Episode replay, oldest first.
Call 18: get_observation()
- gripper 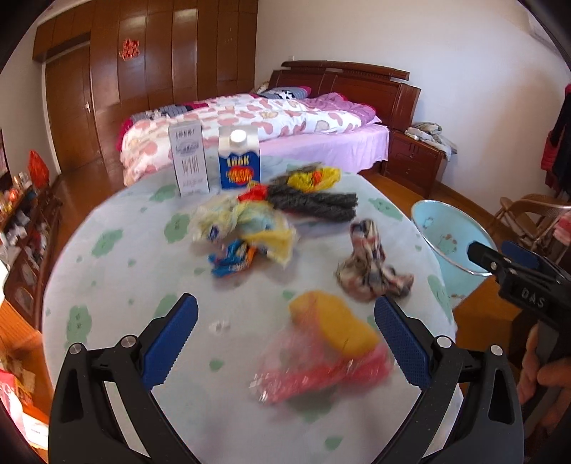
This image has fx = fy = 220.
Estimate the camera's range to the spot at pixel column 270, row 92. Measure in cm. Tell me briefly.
Close to 207.2 centimeters.
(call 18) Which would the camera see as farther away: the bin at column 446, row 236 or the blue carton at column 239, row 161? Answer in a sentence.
I'd go with the bin.
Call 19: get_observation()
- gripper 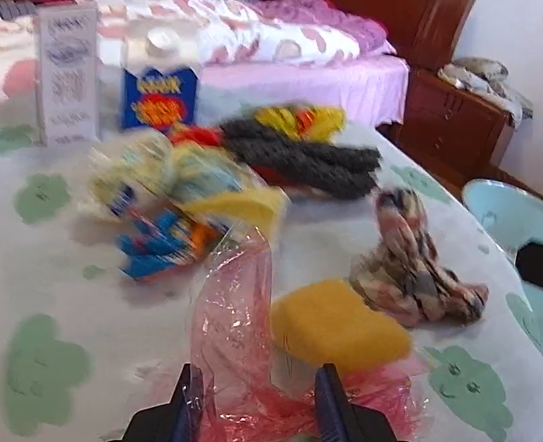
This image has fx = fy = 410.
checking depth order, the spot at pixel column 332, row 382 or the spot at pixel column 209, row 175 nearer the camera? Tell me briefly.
Going with the spot at pixel column 332, row 382.
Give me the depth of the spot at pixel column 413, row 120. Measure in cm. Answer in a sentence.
It's 200.2 centimeters away.
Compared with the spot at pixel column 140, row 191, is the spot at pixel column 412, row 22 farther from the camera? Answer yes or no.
yes
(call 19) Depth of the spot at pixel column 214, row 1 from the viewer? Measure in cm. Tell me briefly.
Looks like 166.3 centimeters.
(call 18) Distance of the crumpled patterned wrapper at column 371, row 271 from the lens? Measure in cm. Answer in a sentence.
It's about 21.3 centimeters away.
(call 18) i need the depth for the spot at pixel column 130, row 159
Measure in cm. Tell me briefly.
Around 82.4 centimeters.
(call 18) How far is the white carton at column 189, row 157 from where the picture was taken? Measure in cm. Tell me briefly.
32.5 centimeters.
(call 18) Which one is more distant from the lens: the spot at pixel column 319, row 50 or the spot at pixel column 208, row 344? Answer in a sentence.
The more distant is the spot at pixel column 319, row 50.
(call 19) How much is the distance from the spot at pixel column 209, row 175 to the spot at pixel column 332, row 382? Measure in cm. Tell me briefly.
Around 16.6 centimeters, point to point.
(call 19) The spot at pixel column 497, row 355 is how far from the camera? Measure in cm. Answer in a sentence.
I'd estimate 21.0 centimeters.
